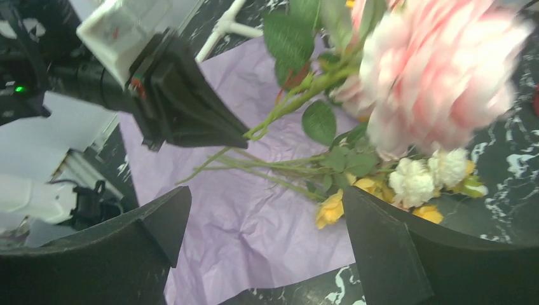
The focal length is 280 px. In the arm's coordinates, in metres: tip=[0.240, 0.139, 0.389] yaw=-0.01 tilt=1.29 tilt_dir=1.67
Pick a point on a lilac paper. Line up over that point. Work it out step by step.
Lilac paper: at (255, 246)
Spot straight below the gripper: (341, 244)
Gap right in the image ≈ -0.161 m
Gap up in the image ≈ 0.003 m
Image right, in the arm's axes = (cos(yaw), sin(yaw)) = (cos(-0.01), sin(-0.01)) = (1.000, -0.010)
Image up, in the arm's axes = (-sin(yaw), cos(yaw)) = (0.010, 1.000)
Move = gap right · image right + gap up · image up = -0.161 · (1.000, -0.010) + 0.003 · (0.010, 1.000) = (-0.161, 0.005) m
Target = tip + move = (0.240, 0.139) + (-0.161, 0.005) = (0.079, 0.144) m
Distance to move = √((-0.161)² + 0.005²) = 0.161 m
Lined up before the move (within 0.02 m)? 0.161 ≥ 0.02, so no
